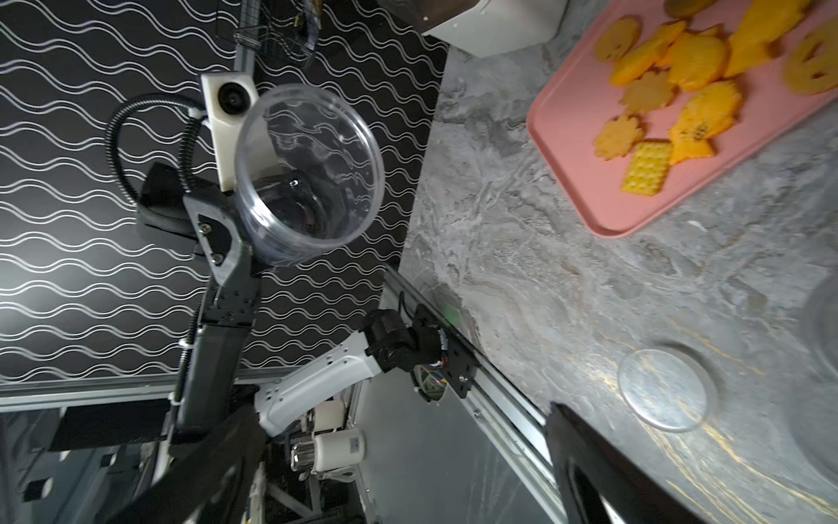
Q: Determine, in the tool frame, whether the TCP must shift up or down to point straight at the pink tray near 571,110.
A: It's up.
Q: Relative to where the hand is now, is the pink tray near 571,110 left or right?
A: Confirmed: right.
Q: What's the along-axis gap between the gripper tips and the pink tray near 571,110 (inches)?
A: The pink tray near 571,110 is 13.4in ahead.
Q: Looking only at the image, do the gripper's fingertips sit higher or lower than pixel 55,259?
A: The gripper's fingertips are lower in the image.
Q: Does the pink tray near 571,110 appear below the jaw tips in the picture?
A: No.
